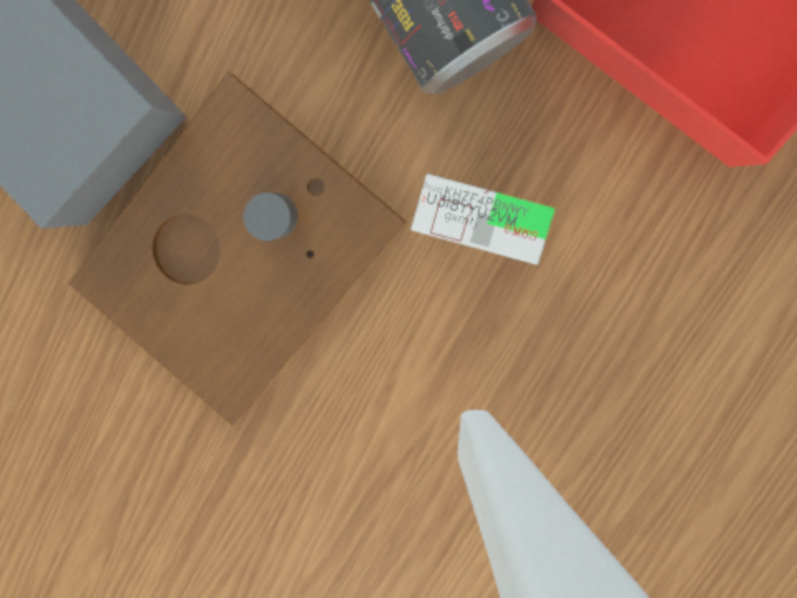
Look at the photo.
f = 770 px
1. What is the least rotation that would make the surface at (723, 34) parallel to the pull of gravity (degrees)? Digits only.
90
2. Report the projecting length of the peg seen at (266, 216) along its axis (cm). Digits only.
2
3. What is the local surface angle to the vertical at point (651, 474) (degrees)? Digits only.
90
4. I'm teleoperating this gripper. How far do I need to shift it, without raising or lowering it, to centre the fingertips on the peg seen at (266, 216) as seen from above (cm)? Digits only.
6
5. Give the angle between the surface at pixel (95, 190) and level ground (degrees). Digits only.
90
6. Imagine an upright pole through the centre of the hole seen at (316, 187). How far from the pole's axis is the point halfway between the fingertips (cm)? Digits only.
5
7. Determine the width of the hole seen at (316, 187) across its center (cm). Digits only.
1
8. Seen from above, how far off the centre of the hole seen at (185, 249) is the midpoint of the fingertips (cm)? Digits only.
11
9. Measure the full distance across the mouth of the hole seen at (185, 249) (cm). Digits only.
4
